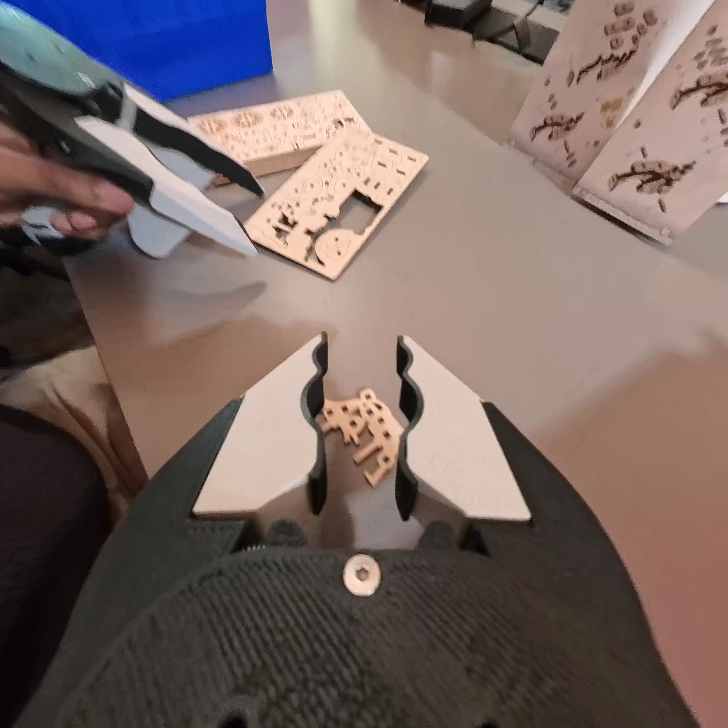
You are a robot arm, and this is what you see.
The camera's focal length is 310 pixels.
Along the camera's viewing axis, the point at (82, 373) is 0.287 meters out.
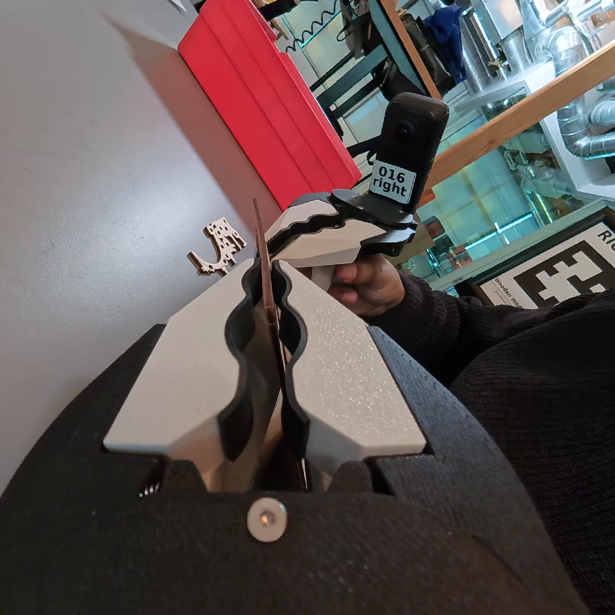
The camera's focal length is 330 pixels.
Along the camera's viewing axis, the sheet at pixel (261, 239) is 0.148 meters out.
